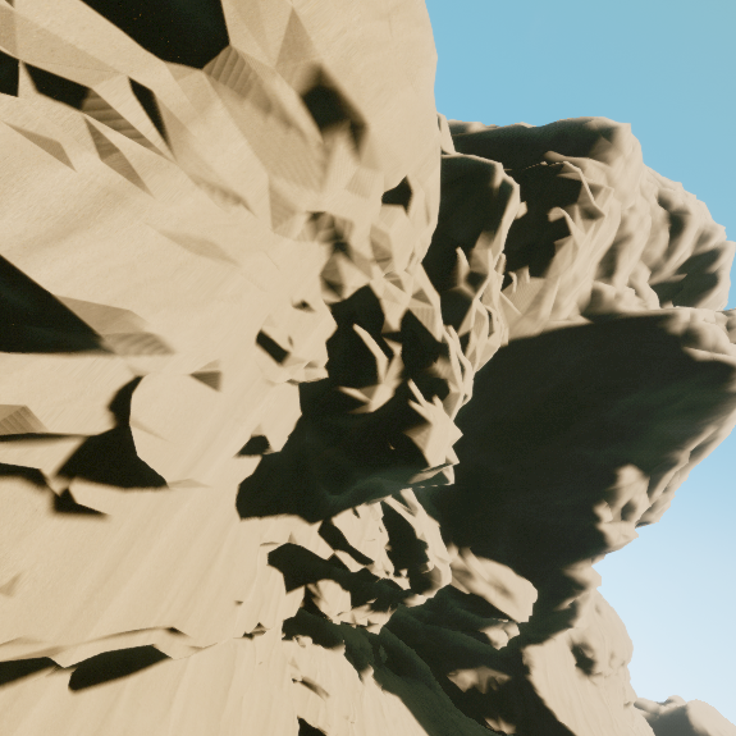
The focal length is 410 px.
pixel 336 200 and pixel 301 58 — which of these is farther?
pixel 336 200

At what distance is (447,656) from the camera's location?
1212 inches

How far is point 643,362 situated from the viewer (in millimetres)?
24130

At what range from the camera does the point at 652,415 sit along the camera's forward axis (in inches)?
1019

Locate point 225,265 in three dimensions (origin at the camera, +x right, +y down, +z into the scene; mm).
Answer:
(-2362, -1697, 6659)

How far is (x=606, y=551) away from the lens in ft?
93.7

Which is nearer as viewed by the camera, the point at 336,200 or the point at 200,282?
the point at 200,282

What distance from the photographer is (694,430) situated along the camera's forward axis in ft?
89.4

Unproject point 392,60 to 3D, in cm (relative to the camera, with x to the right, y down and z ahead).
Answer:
(39, -516, 680)

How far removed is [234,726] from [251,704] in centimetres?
100

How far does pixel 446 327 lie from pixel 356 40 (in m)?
11.5

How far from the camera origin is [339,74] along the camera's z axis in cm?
576

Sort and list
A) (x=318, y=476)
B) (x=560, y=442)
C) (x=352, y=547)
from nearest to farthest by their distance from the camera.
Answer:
(x=318, y=476), (x=352, y=547), (x=560, y=442)

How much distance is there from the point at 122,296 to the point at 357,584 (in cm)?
1844

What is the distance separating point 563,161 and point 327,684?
26507mm

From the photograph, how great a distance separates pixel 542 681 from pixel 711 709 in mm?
79062

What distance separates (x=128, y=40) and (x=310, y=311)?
6344 millimetres

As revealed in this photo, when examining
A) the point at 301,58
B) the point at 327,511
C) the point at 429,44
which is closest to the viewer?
the point at 301,58

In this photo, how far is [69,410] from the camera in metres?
5.42

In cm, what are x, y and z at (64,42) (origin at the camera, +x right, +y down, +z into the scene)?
(-308, -329, 398)

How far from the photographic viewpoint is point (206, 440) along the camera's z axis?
313 inches

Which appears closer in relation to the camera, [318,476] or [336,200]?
[336,200]

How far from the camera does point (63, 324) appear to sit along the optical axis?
484cm
